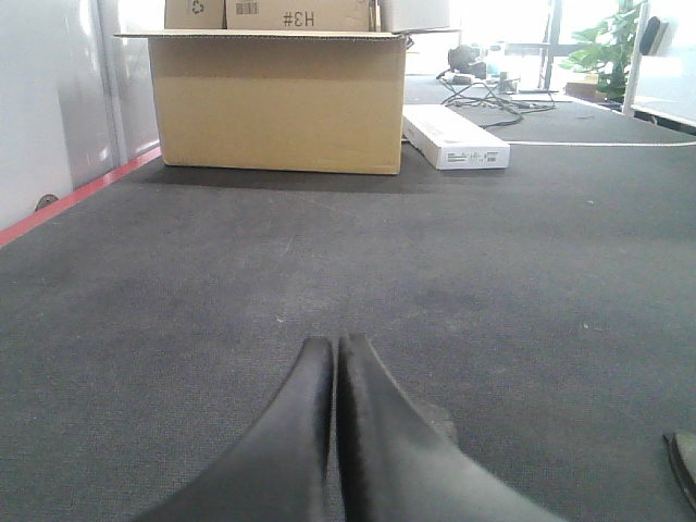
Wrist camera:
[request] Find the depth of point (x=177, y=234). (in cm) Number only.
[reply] 70.4
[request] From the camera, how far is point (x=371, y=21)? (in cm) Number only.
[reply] 91.7
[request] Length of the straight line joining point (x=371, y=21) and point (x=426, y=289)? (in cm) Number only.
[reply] 55.7
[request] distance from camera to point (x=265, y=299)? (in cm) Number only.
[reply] 53.5
